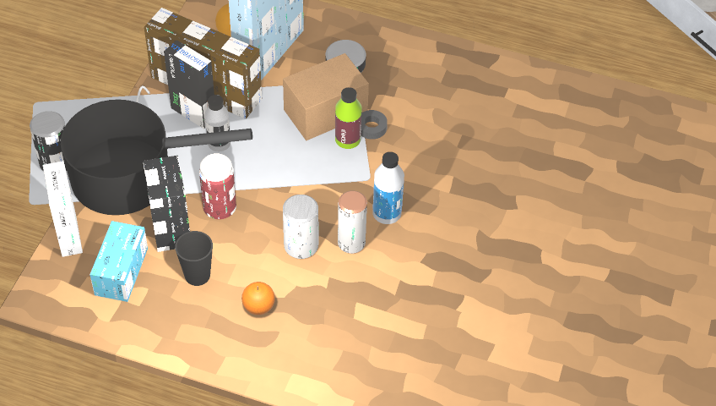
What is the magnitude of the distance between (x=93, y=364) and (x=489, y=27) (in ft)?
5.00

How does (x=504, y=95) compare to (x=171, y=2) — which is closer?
(x=504, y=95)

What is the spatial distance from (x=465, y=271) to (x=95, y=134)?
30.94 inches

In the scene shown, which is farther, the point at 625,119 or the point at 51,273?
the point at 625,119

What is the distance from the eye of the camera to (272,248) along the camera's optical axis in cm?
268.6

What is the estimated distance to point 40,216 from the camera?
3614mm

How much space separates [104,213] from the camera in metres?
2.72

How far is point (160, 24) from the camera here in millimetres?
2830

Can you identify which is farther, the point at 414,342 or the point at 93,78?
the point at 93,78

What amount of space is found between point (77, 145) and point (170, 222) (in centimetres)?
30.4

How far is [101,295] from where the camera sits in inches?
102.60

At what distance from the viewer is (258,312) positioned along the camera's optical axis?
8.413 feet

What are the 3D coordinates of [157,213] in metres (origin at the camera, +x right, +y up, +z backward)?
(-0.368, -0.019, -2.582)

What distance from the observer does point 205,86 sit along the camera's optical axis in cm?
278.0

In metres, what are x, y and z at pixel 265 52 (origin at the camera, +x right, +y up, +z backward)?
(-0.191, 0.310, -2.908)

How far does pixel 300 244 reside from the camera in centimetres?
263.0

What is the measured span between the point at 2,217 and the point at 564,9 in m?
1.71

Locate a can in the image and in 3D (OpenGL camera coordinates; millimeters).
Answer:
(47,137), at (-593, 125, -2688)
